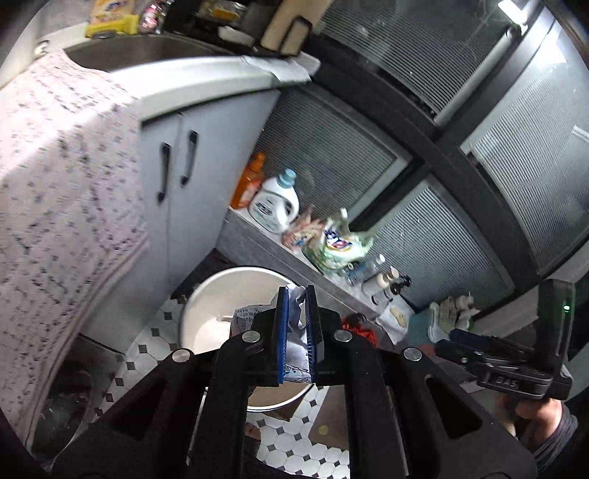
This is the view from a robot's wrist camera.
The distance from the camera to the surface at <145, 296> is 564 millimeters.
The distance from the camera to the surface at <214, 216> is 749 millimeters.
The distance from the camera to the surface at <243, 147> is 568 millimeters.
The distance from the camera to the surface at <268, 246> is 906 millimeters.
